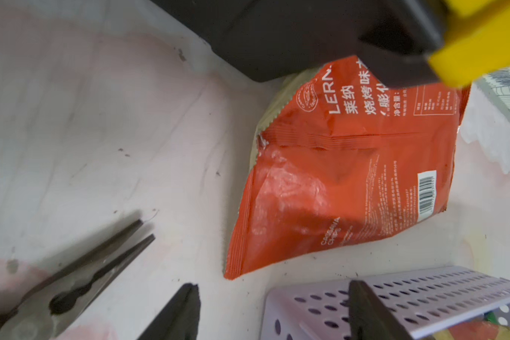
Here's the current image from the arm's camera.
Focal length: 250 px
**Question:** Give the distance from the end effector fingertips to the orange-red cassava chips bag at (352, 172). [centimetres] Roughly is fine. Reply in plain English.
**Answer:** Distance is 11 cm.

